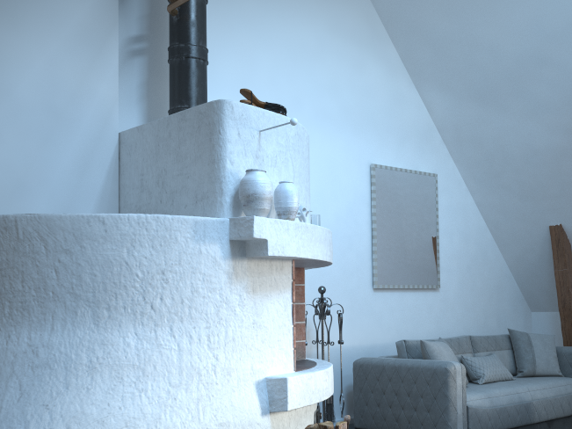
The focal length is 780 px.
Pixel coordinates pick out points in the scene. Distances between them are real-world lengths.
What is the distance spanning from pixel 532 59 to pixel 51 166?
4253 millimetres

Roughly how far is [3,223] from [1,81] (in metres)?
1.23

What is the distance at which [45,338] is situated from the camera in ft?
13.6

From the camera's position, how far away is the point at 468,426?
603 centimetres

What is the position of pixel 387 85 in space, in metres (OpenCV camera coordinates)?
(1.01, -1.27, 7.71)

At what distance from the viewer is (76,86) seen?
5409 mm

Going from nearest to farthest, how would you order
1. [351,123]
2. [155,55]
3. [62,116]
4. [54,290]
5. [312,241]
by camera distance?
1. [54,290]
2. [312,241]
3. [62,116]
4. [155,55]
5. [351,123]

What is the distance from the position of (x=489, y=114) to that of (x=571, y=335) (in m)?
2.46

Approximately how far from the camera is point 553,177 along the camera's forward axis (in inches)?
299

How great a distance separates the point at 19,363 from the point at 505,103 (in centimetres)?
516

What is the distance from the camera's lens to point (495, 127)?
766 centimetres

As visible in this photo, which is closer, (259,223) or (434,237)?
(259,223)

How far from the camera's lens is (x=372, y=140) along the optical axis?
7498 mm

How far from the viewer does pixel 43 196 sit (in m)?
5.18

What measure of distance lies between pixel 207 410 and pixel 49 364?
863 millimetres

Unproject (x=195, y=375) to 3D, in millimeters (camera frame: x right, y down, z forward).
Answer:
(-496, 888, 4295)

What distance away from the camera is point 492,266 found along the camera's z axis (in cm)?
856

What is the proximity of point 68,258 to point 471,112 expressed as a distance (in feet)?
15.6

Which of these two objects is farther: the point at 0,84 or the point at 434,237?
the point at 434,237

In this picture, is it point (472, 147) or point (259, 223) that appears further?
point (472, 147)

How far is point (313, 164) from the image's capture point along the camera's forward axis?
6970mm

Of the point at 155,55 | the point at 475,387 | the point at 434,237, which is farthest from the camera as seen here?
the point at 434,237

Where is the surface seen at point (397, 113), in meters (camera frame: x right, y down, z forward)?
(1.11, -1.00, 7.76)
